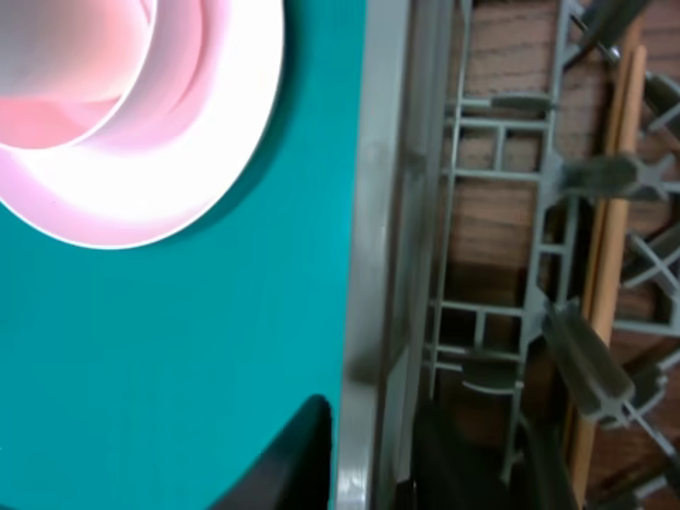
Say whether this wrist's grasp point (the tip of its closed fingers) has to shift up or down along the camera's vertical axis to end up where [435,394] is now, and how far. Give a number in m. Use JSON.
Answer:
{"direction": "down", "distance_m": 0.028}

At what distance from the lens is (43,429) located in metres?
0.282

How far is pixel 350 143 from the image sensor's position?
0.201m

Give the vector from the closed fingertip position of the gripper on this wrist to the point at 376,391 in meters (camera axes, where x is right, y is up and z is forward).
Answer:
(0.003, 0.002, 0.013)

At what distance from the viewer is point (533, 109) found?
0.162 metres

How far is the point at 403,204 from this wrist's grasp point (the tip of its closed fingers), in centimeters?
4.8

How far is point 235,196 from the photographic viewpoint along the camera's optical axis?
222 millimetres

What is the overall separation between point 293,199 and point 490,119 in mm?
93

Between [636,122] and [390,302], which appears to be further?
[636,122]

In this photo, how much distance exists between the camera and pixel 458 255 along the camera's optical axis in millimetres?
195

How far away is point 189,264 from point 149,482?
5.11 inches

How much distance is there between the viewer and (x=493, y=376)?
0.173m

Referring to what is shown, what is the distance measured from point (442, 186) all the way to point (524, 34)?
0.074m

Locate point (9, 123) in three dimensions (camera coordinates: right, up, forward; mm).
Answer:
(-139, 55, 201)

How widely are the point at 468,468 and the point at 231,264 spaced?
0.592 feet

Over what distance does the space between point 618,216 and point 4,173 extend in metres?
0.278

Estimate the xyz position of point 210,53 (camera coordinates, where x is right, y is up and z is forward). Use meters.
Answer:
(-0.058, 0.090, 0.209)

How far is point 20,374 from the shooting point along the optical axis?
0.281m

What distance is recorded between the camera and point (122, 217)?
23.1 cm

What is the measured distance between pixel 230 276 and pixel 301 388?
6.4cm

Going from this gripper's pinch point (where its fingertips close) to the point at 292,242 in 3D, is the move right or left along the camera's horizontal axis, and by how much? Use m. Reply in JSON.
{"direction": "left", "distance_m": 0.028}

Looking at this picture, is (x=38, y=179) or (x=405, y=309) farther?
(x=38, y=179)

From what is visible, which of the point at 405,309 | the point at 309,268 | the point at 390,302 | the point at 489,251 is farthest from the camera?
the point at 309,268

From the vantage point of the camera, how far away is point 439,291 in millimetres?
181

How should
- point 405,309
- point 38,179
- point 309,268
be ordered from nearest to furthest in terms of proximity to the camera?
1. point 405,309
2. point 309,268
3. point 38,179

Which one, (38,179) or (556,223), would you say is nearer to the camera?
(556,223)

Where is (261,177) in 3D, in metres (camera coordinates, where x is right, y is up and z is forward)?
(-0.036, 0.036, 0.217)
